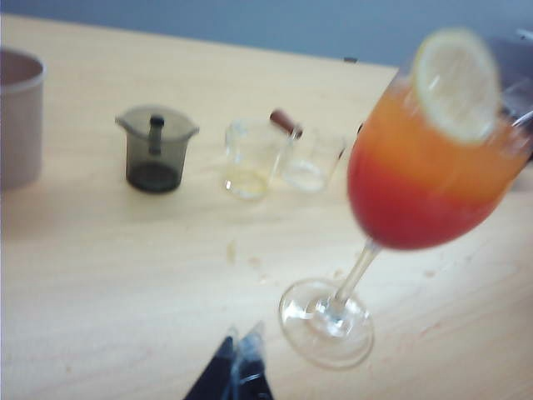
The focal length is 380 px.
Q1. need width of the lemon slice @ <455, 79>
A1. Roughly 3.5 centimetres.

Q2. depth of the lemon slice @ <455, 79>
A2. 15.0 centimetres or so.

